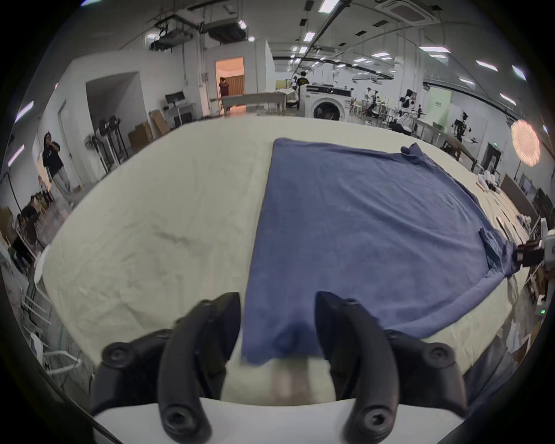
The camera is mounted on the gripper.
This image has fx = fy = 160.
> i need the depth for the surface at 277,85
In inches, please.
212.0 in.
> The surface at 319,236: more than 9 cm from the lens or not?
Yep.
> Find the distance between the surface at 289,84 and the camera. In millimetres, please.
5328 mm.
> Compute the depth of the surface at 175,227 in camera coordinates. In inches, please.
8.2 in.
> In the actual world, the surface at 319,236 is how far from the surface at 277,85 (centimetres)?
779.0 cm.
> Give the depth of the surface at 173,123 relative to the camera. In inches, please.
164.6 in.
